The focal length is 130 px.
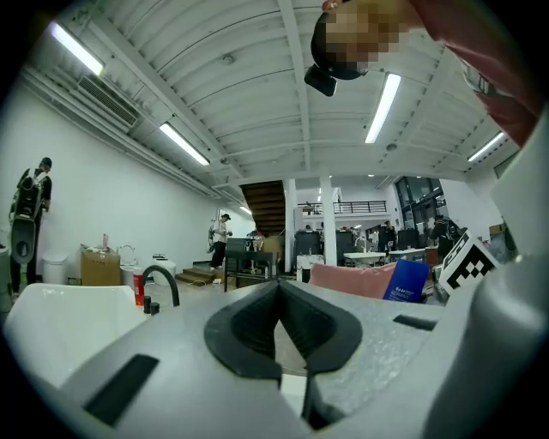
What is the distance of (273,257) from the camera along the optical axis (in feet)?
7.591

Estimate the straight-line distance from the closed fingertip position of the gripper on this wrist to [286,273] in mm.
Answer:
2914

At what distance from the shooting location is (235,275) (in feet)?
7.954

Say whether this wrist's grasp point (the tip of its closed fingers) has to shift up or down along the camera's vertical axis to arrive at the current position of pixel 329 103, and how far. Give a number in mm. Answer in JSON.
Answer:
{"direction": "up", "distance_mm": 1697}

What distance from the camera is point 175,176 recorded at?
271.1cm

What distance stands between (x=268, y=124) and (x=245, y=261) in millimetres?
2881

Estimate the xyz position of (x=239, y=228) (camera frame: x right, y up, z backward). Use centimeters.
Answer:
(-163.0, -54.0, -566.3)

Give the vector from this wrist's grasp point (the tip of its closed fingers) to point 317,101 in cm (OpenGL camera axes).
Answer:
(58.7, 170.0, -133.2)

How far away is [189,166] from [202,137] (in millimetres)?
1436

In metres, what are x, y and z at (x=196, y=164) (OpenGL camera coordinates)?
(-2.024, 1.325, -2.841)

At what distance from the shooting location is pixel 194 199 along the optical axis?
3.600 metres

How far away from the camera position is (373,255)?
209.0 centimetres

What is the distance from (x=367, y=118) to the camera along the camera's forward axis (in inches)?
61.13

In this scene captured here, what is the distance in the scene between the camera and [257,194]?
3.970 meters

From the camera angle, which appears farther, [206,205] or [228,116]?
[206,205]

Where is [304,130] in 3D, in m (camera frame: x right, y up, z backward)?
(0.464, 1.385, -1.840)

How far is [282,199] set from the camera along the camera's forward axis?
3.962 meters

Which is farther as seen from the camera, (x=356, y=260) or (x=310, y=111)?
(x=356, y=260)

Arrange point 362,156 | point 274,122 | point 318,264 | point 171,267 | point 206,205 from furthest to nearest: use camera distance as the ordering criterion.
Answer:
1. point 206,205
2. point 362,156
3. point 171,267
4. point 274,122
5. point 318,264

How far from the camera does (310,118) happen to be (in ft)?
5.768

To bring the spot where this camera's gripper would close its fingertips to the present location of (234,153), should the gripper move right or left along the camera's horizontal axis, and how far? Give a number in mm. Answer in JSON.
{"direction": "left", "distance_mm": 819}

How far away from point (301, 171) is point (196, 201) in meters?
3.238

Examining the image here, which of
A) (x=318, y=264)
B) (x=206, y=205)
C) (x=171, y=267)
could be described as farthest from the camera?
(x=206, y=205)

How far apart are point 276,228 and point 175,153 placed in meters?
3.866

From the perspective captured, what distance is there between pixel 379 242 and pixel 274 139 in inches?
143.16

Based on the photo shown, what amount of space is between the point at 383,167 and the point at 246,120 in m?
3.261
